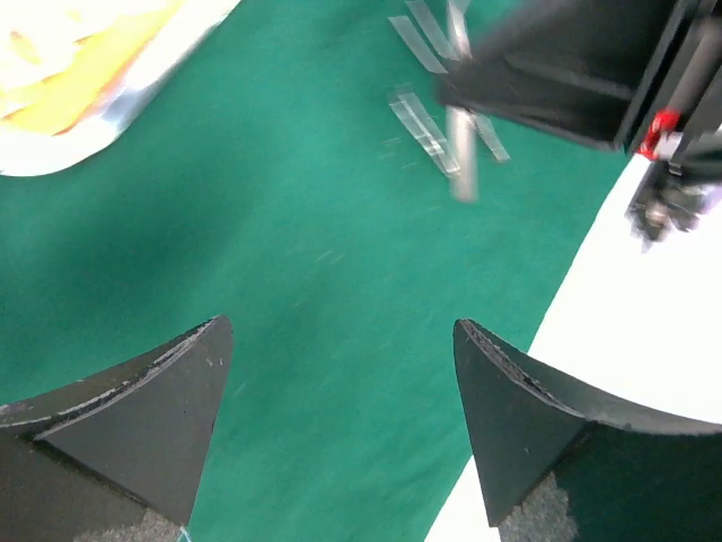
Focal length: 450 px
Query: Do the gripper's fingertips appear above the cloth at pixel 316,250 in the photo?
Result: no
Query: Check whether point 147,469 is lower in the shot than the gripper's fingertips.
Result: yes
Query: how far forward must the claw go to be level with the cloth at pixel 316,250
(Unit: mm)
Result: around 111 mm
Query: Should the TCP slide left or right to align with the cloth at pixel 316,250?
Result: left
